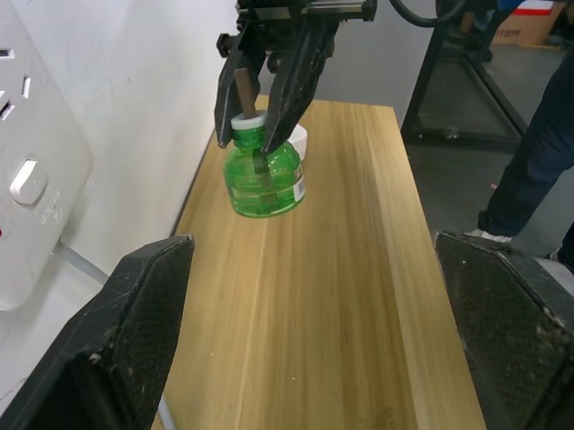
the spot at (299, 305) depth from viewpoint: 35 centimeters
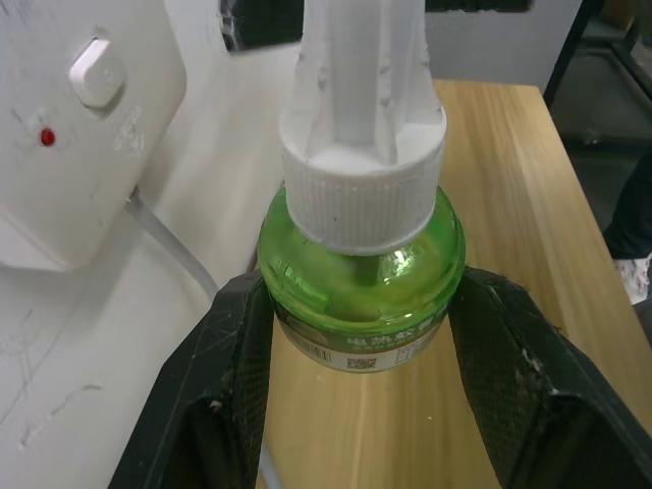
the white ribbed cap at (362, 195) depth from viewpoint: 6 centimeters
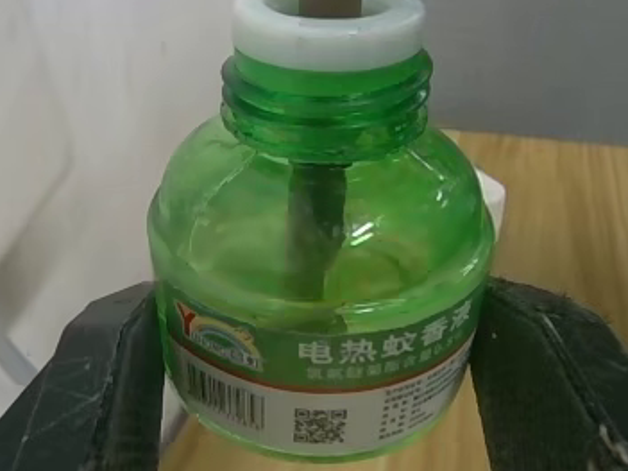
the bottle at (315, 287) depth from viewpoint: 8 centimeters
